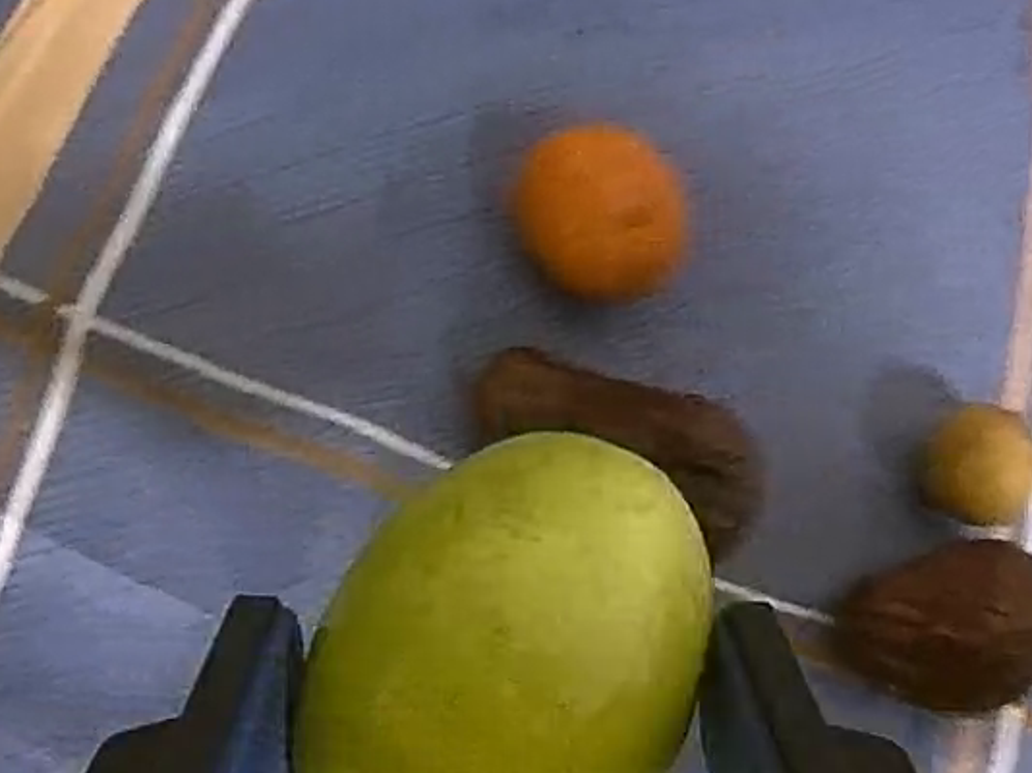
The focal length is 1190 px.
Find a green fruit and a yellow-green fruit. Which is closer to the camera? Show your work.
Green fruit: pixel (505, 659), depth ~ 10.0 cm
Yellow-green fruit: pixel (976, 468), depth ~ 21.8 cm
Compare the depths: 10.0 < 21.8
Answer: green fruit
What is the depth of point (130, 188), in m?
0.228
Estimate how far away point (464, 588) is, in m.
0.103
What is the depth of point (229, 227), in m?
0.228
